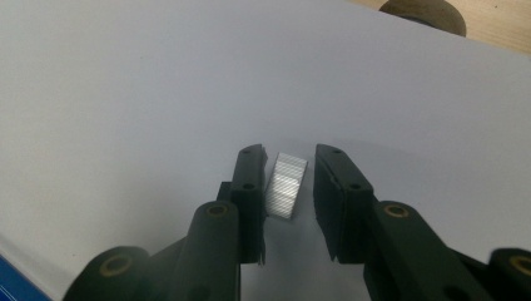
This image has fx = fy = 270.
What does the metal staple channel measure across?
1.2 cm
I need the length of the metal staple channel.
2.3 cm
